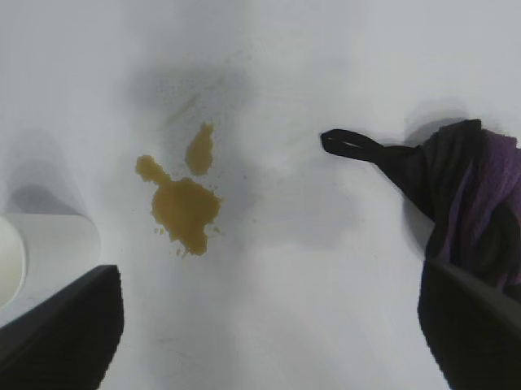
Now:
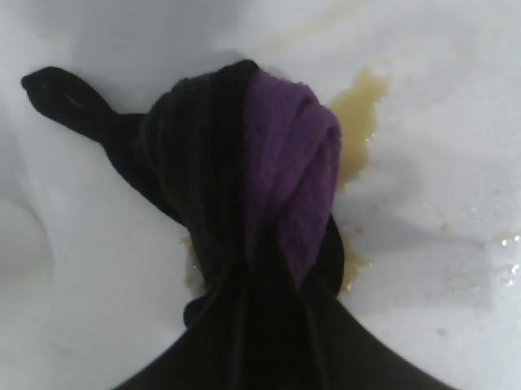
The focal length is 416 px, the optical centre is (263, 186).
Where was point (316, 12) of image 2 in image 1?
[180, 105]
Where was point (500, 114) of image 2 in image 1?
[257, 128]
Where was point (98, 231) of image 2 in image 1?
[110, 223]
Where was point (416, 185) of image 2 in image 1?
[233, 165]
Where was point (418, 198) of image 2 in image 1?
[235, 171]
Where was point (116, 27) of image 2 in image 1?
[104, 131]
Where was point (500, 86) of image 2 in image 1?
[254, 116]
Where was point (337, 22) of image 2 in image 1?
[189, 107]
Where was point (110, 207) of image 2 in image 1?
[113, 210]
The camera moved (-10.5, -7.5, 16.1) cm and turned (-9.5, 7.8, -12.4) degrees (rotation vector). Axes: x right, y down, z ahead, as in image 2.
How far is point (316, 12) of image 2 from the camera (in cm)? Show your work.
In image 1: (180, 105)
Lens distortion: small
Without the rotation = (180, 105) rotated by (9.5, -7.8, 12.4) degrees = (143, 2)
Shift in x = 143 − 316 = -173 px
Pixels from centre = 143 − 263 = -120 px
Depth = (focal length × move right − pixels from centre × move ahead) / shift = (416 × (-10.5) − (-120) × 16.1) / (-173) = (-4368 − (-1932)) / (-173) = -2436 / (-173) = 14.1 cm
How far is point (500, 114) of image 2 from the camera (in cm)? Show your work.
In image 1: (257, 128)
Lens distortion: small
Without the rotation = (257, 128) rotated by (9.5, -7.8, 12.4) degrees = (220, 49)
Shift in x = 220 − 500 = -280 px
Pixels from centre = 220 − 263 = -43 px
Depth = (focal length × move right − pixels from centre × move ahead) / shift = (416 × (-10.5) − (-43) × 16.1) / (-280) = (-4368 − (-692.3)) / (-280) = -3675.7 / (-280) = 13.1 cm
